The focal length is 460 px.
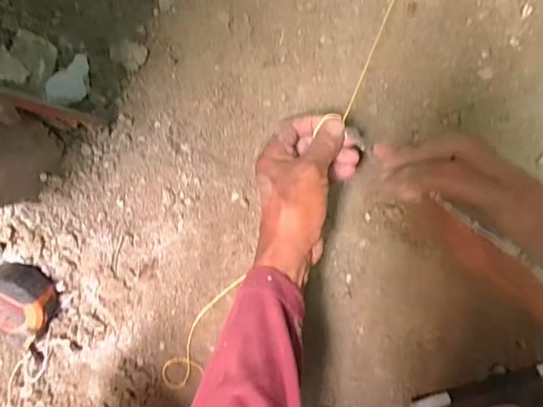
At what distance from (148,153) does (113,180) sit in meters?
0.05

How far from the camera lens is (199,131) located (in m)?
0.51

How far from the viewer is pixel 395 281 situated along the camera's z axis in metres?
0.47

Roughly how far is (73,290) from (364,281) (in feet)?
1.09

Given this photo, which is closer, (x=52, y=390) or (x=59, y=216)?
(x=59, y=216)

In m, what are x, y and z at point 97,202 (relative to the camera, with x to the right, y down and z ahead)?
(-0.195, -0.002, 0.499)

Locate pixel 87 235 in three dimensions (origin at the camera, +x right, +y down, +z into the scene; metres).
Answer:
(-0.205, 0.035, 0.500)

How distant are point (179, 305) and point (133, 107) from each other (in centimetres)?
23.0

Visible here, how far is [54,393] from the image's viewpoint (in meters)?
0.54

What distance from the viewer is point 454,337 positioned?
460 millimetres

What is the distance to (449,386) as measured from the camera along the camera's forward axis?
0.46 metres

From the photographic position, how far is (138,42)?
0.52 metres

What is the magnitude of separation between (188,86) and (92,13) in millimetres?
150

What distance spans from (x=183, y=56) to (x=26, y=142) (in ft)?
0.66

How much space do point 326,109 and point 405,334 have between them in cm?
24.6

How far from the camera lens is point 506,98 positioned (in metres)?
0.47

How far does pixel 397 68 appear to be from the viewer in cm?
48.7

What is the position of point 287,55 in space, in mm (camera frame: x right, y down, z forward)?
(17, -165, 501)

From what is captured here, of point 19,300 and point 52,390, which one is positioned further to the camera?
point 52,390

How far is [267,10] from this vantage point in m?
0.49
